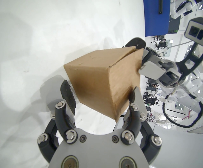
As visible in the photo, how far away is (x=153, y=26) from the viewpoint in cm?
44.0

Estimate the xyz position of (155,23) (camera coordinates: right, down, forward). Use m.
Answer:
(0.345, -0.377, 0.428)

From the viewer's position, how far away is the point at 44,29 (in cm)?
8.3

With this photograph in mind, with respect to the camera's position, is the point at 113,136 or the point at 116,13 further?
the point at 116,13

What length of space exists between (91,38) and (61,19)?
60 mm

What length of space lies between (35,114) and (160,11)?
0.679 metres

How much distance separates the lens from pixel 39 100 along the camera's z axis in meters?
0.093

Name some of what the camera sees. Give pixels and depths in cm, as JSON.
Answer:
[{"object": "carton", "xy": [98, 82], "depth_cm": 8.7}]

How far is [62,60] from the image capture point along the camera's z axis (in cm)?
10.7

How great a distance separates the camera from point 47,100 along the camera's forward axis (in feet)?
0.334

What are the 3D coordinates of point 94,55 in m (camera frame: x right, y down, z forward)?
(-0.007, -0.047, 0.117)

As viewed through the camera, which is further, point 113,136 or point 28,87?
point 28,87

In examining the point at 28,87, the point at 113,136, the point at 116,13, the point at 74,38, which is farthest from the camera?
the point at 116,13

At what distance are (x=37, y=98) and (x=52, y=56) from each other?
56 mm

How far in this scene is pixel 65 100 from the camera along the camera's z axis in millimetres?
89

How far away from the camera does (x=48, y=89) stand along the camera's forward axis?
0.100 m

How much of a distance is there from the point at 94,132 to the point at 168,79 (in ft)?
0.710

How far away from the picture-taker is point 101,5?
142 mm
